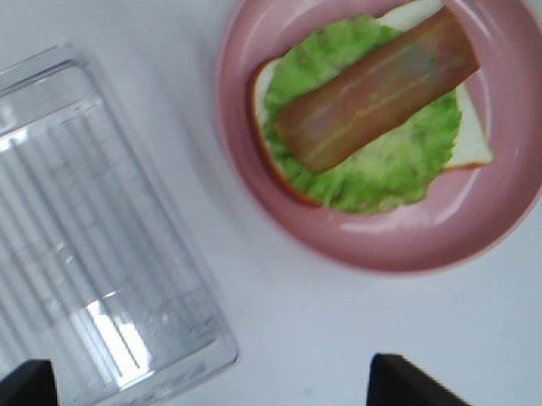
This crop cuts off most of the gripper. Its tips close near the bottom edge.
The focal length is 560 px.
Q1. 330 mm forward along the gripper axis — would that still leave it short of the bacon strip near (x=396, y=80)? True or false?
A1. false

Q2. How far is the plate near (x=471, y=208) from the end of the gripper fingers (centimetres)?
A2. 29.2

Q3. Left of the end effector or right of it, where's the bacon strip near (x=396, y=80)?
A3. right

